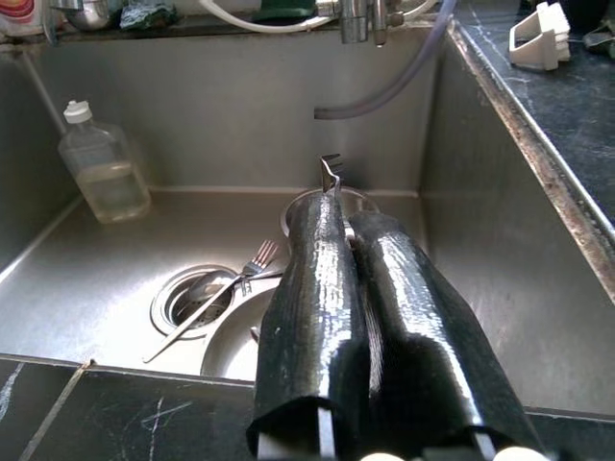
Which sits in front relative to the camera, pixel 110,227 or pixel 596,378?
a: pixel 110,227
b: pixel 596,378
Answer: b: pixel 596,378
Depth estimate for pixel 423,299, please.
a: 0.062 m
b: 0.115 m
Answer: a: 0.062 m
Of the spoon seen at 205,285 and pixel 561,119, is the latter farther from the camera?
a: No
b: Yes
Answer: a: No
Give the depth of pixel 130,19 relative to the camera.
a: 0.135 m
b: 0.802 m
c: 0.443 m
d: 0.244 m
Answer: c: 0.443 m
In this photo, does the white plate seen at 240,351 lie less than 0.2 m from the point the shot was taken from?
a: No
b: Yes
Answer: a: No
